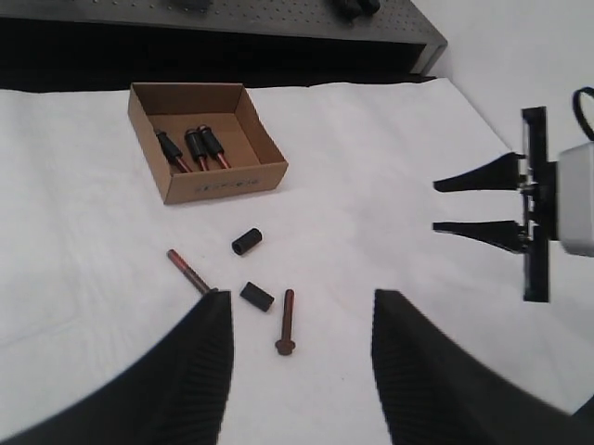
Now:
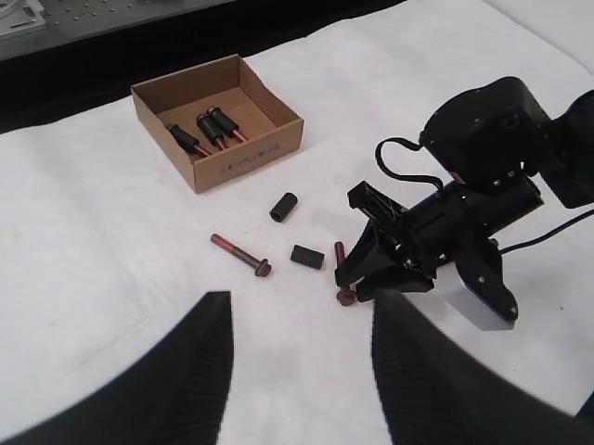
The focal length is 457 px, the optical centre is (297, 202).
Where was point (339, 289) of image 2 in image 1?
[279, 337]
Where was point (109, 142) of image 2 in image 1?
[91, 129]
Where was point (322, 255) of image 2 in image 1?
[272, 298]
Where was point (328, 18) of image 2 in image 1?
[331, 76]
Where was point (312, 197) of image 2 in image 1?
[276, 239]
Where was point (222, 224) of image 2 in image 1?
[182, 242]
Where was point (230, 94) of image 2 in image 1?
[224, 118]
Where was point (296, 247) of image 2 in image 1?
[249, 283]
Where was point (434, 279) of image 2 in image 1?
hidden
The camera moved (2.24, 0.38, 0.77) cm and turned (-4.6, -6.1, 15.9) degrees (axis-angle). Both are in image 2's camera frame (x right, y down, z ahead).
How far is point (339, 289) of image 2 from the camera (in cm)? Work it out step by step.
In image 1: (279, 337)
Lens distortion: small
Corrected for the turn = (279, 337) rotated by (4.6, 6.1, -15.9) degrees = (359, 292)
Parallax in x = 359 - 339 = 20 px
Pixels from centre = 359 - 297 = 62 px
Depth = (focal length · move right - pixels from centre · move ahead) / parallax = (457 · 2.24 - 62 · 0.77) / 20 = (1023.68 - 47.74) / 20 = 975.94 / 20 = 48.8 cm
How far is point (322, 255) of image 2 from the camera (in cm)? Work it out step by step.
In image 1: (272, 298)
Lens distortion: small
Corrected for the turn = (272, 298) rotated by (4.6, 6.1, -15.9) degrees = (342, 257)
Parallax in x = 342 - 322 = 20 px
Pixels from centre = 342 - 297 = 45 px
Depth = (focal length · move right - pixels from centre · move ahead) / parallax = (457 · 2.24 - 45 · 0.77) / 20 = (1023.68 - 34.65) / 20 = 989.03 / 20 = 49.5 cm
